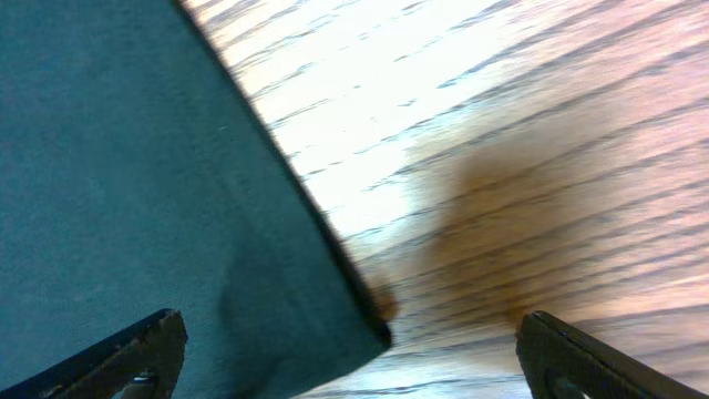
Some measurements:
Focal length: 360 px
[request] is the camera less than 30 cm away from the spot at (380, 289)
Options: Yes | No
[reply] Yes
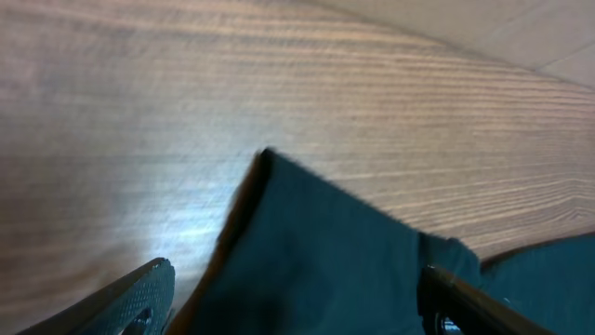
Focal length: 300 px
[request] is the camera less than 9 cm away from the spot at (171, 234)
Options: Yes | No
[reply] No
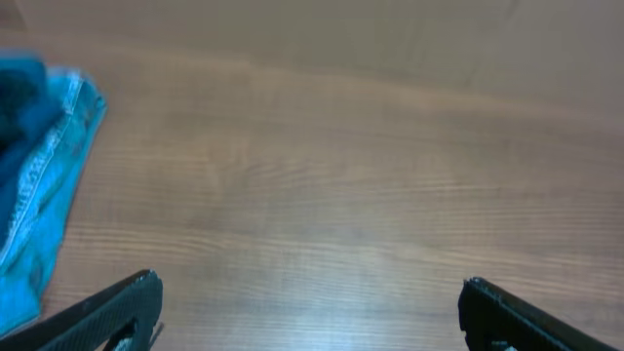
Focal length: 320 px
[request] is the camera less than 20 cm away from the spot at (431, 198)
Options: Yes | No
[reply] No
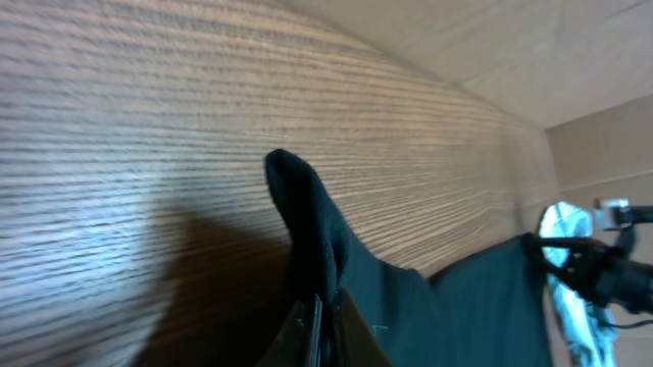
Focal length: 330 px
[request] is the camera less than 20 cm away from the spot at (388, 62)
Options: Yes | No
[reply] No
